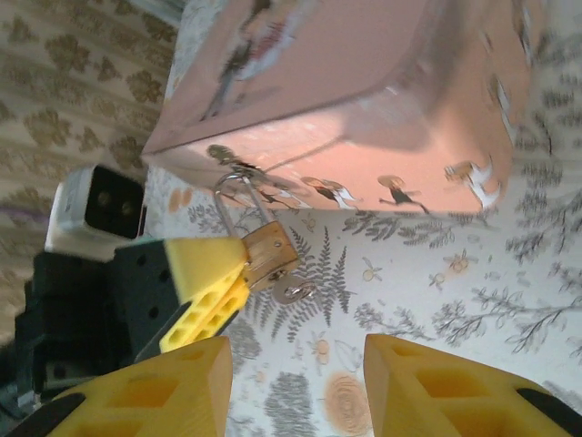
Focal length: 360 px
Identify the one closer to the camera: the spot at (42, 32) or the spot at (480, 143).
the spot at (480, 143)
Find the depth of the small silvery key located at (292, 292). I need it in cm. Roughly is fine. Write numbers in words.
seventeen centimetres
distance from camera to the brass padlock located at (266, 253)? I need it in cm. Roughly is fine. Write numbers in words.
eighteen centimetres
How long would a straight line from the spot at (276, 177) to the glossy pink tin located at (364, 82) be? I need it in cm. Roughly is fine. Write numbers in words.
ten centimetres
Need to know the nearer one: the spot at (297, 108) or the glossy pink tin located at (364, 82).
the glossy pink tin located at (364, 82)
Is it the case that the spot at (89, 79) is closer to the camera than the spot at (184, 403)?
nope
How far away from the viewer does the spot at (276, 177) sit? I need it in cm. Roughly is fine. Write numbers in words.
twenty-one centimetres
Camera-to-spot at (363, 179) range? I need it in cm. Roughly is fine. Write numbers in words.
seventeen centimetres
